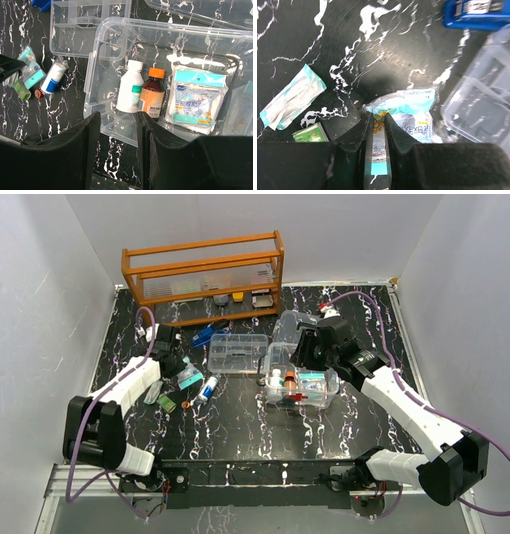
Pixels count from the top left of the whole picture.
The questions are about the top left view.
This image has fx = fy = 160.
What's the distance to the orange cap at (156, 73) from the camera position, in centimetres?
27.7 cm
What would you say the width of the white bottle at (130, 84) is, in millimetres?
41 mm
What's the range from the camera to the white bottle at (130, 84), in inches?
11.5 in
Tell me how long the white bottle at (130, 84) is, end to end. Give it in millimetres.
100 mm
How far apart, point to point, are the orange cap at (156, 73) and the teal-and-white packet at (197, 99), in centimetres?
8.3 cm
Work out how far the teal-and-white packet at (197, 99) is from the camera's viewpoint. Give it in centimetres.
26.1 cm
